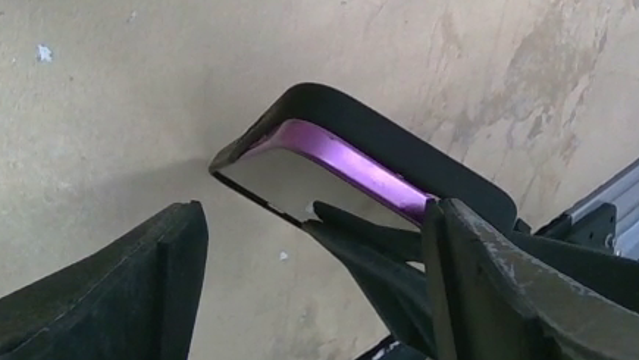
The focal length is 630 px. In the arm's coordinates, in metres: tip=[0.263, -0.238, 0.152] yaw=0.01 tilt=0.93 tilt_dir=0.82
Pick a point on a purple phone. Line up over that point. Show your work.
Purple phone: pixel (353, 160)
Going straight down, the gripper lands at: (84, 111)
Error right in the picture ≈ 0.010 m
Error up in the picture ≈ 0.011 m (measured in the arm's xy plane; from this camera angle, the point appears below the landing spot)
Picture right, in the arm's axes = (cos(yaw), sin(yaw)) = (cos(0.01), sin(0.01)) = (1.000, 0.010)
Picture up, in the arm's axes = (-sin(yaw), cos(yaw)) = (-0.010, 1.000)
Move = error right × picture right + error up × picture up = 0.010 × (1.000, 0.010) + 0.011 × (-0.010, 1.000) = (0.010, 0.011) m
Target = tip + move = (0.263, -0.238) + (0.010, 0.011) = (0.273, -0.227) m
Distance to move = √(0.010² + 0.011²) = 0.015 m
Already lined up (within 0.02 m)? 0.015 < 0.02, so yes
